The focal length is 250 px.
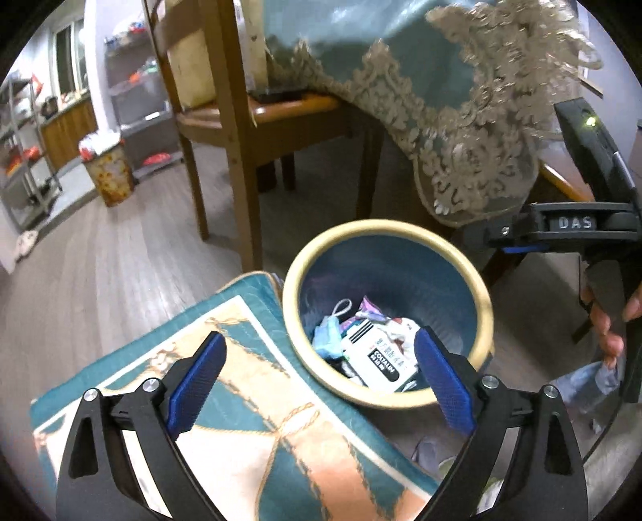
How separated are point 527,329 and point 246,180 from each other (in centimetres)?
78.9

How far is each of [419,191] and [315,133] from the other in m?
0.199

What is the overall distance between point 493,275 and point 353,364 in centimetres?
35.4

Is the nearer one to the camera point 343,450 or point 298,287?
point 343,450

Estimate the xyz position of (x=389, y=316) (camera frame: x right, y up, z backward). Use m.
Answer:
(0.131, -0.101, -0.460)

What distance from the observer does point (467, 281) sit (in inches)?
11.76

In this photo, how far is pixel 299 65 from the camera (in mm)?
341

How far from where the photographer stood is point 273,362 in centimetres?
24.7

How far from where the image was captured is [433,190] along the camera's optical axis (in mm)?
343

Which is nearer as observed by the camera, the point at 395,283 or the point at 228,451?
the point at 228,451

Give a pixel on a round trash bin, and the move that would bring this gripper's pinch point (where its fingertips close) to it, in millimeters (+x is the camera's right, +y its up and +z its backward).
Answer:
(478, 281), offset (210, 12, -155)

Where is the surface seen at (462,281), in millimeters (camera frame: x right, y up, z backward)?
(197, -24, -309)

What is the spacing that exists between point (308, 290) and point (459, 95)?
1.066 ft

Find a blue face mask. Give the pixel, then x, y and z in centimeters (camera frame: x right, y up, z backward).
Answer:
[327, 339], at (0.9, -12.2, -39.0)

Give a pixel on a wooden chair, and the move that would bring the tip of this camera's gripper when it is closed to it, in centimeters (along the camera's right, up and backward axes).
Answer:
(237, 120), offset (-11.2, 22.5, -14.4)

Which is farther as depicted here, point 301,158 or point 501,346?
point 301,158

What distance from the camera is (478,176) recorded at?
26.9cm

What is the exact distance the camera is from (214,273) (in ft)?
2.065

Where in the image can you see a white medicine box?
(379, 357)

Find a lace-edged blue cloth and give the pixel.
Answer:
[462,140]

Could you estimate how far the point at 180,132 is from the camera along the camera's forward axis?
0.465 meters

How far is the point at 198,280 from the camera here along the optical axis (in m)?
0.613
